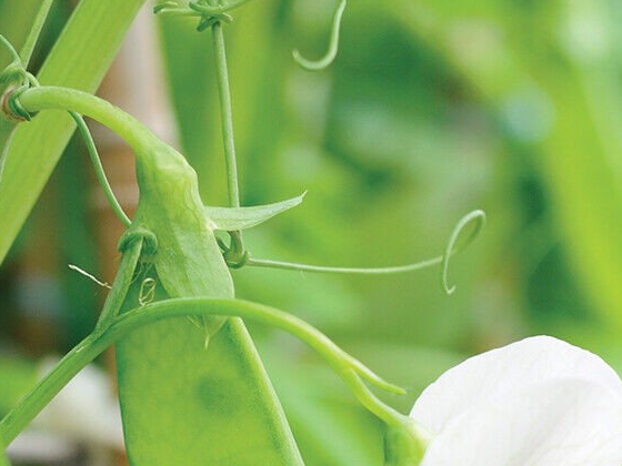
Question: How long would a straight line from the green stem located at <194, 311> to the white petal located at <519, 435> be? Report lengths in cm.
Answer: 2.7 centimetres

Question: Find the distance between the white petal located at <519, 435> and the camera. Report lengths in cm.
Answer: 14.9 centimetres

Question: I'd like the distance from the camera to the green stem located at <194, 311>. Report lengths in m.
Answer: 0.151 metres

